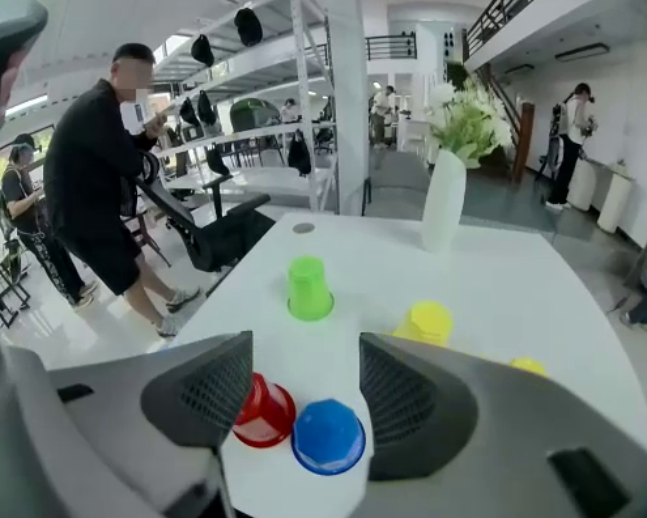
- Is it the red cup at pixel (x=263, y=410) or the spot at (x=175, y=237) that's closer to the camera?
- The red cup at pixel (x=263, y=410).
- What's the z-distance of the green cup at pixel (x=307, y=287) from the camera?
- 26.1 cm.
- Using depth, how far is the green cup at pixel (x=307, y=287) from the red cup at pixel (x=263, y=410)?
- 15.3 cm.
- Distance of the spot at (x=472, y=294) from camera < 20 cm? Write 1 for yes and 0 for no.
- 0
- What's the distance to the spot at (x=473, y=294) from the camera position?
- 30.3 cm.
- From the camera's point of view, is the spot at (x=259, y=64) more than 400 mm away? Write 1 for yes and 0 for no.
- 1
